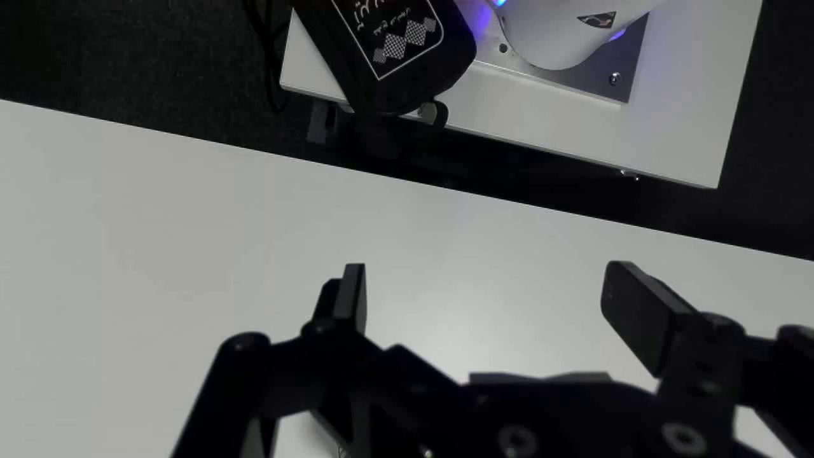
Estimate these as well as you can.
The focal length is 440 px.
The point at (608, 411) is 47.4 centimetres above the table.
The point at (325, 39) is 4.7 centimetres above the table.
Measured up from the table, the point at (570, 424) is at 47.5 centimetres.
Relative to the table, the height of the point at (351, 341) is 43.9 centimetres.
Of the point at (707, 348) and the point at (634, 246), the point at (707, 348) is higher.
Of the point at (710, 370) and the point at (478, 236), the point at (710, 370) is higher.
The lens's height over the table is 54.4 centimetres.
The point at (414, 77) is 7.7 centimetres above the table.
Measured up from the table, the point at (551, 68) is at 1.6 centimetres.
